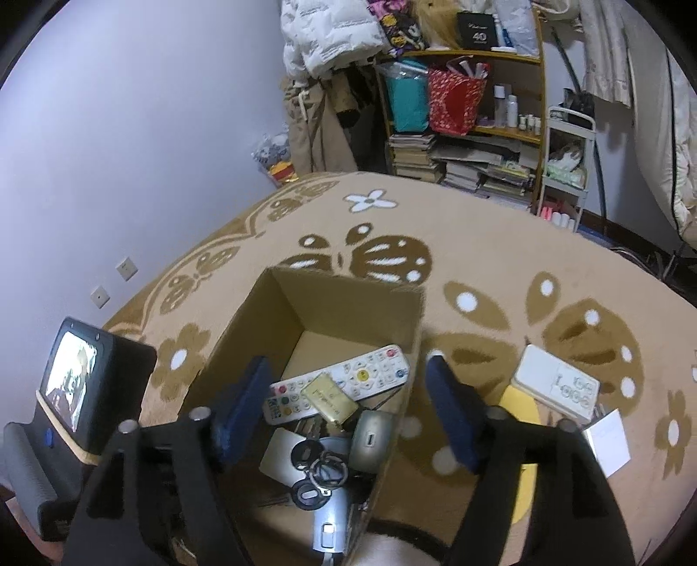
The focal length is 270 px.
Depth estimate for the spot at (274, 328), please. Answer in meters.
about 0.254 metres

Depth reading at the spot at (438, 330) in meters?
about 0.281 metres

What distance separates the spot at (225, 138) from the camera in meters?
about 1.063 metres

